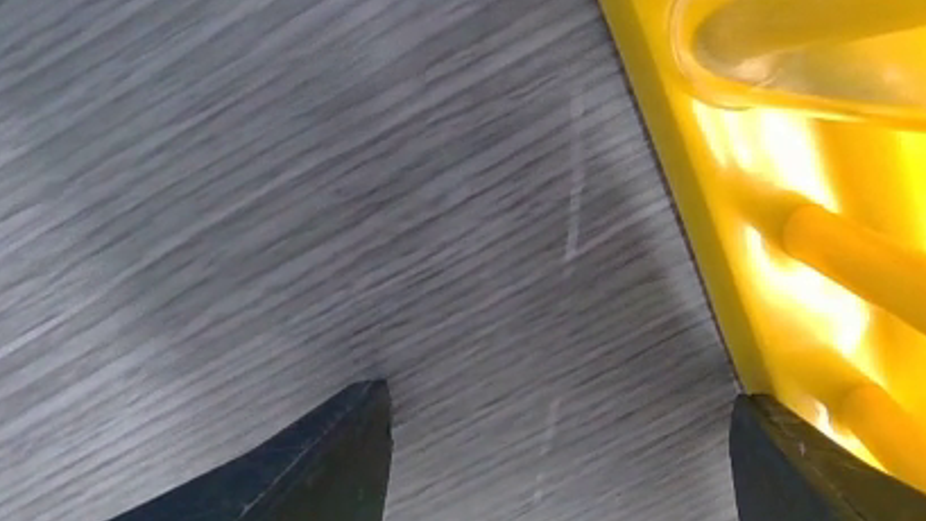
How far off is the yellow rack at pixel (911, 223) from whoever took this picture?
13.5 centimeters
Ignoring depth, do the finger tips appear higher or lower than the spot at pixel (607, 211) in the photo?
lower
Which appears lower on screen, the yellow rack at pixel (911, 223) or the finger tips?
the finger tips
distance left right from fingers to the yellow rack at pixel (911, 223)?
5.4 centimeters to the right
